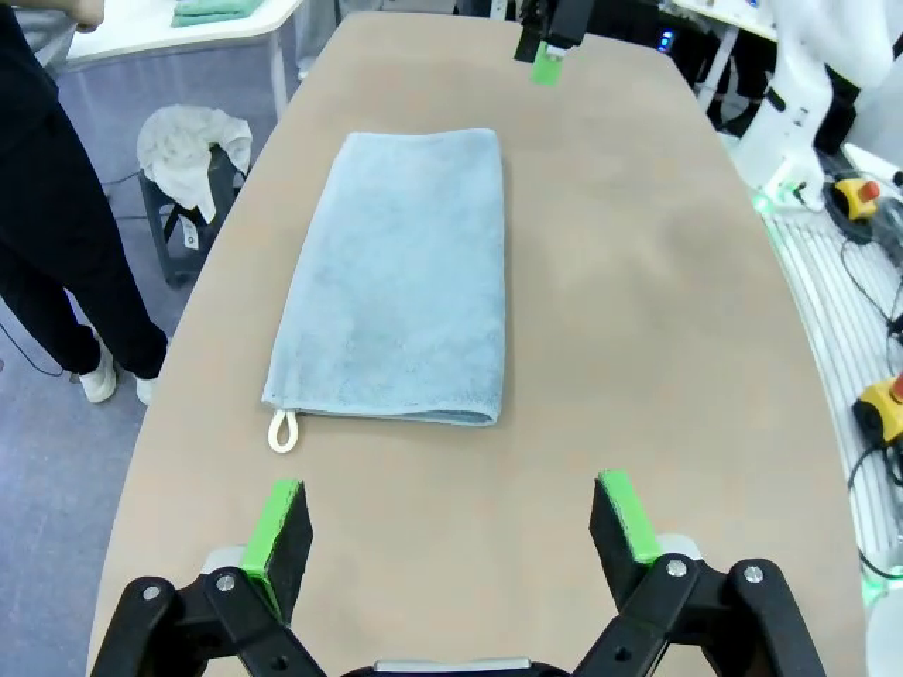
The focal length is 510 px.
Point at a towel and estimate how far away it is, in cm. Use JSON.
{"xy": [392, 323], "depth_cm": 40.8}
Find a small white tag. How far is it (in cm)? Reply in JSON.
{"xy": [189, 232], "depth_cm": 131.3}
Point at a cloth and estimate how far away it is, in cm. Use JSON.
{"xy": [177, 137], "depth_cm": 116.5}
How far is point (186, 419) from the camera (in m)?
0.350
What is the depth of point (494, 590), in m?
0.304
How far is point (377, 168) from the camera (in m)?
0.514
